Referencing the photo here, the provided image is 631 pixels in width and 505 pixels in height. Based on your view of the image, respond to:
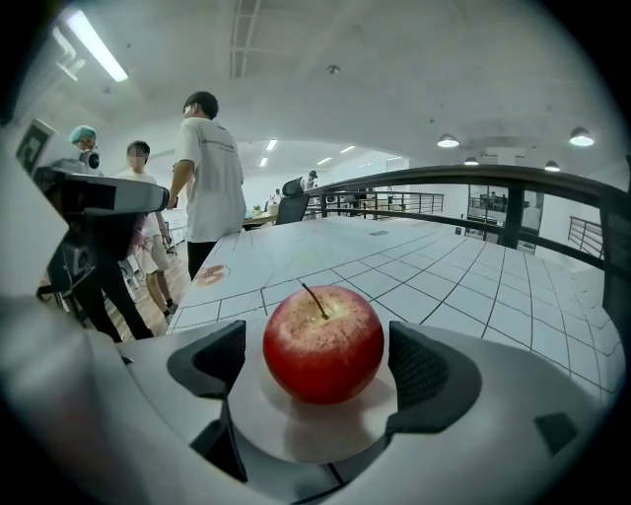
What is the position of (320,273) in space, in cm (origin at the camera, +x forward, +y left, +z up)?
(27.8, -1.2, -4.3)

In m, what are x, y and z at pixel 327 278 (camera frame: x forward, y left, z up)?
(0.259, -0.024, -0.049)

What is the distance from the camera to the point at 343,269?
0.284 meters

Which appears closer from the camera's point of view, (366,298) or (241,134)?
(366,298)

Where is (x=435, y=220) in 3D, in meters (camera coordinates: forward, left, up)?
(0.580, -0.568, 0.144)

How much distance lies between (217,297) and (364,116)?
4342 mm

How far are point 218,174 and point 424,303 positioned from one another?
3.268 feet

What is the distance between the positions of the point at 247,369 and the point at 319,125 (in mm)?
3714

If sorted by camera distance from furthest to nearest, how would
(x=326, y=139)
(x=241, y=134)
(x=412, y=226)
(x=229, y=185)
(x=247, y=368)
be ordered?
(x=326, y=139), (x=241, y=134), (x=229, y=185), (x=412, y=226), (x=247, y=368)

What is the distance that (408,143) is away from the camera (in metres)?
3.418

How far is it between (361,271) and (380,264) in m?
0.050

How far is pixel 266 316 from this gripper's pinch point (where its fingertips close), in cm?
9.8

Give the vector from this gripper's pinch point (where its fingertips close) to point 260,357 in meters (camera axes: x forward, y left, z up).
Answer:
(0.017, 0.046, -0.052)

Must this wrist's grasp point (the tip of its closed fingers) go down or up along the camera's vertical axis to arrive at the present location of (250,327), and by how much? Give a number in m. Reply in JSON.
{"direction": "down", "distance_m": 0.040}

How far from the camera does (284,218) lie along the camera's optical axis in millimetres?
1502

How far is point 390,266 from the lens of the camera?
274 mm

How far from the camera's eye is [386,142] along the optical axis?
3.307 metres

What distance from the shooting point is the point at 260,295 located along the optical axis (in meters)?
0.225

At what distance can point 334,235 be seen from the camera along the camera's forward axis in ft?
1.789

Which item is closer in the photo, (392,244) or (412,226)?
(392,244)

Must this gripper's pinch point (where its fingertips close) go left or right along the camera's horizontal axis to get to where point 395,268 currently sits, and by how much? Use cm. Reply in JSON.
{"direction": "right", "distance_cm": 16.3}

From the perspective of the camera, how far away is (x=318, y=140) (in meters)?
2.759

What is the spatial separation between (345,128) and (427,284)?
3.894 meters

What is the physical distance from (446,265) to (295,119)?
343.1 centimetres

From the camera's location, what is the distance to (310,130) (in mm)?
2592

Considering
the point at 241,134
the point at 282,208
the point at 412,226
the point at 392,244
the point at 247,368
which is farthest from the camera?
the point at 241,134

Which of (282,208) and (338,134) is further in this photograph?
(338,134)
